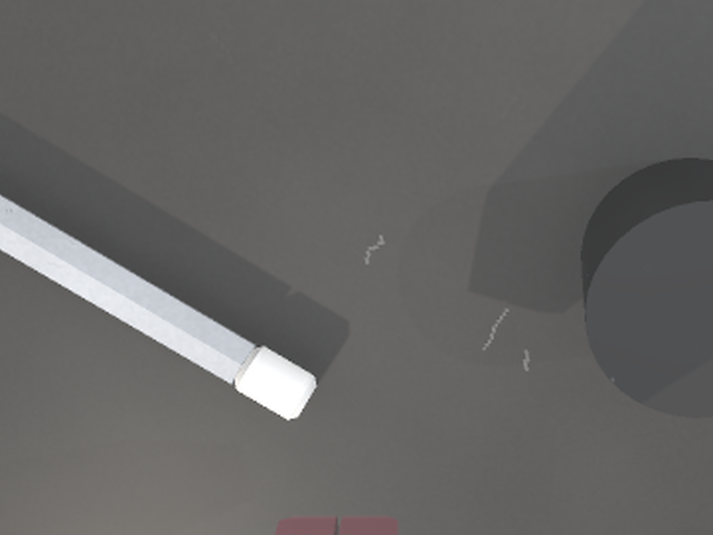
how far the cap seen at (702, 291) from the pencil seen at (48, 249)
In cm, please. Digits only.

8.4

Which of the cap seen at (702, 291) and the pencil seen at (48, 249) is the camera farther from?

pencil

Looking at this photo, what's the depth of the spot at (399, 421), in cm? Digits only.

11.9

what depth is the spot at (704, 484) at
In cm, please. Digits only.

11.1

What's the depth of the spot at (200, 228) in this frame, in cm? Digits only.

11.5

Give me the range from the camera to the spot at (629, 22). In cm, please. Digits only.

9.3

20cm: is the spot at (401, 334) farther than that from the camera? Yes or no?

No.

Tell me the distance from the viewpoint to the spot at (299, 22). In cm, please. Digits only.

10.2

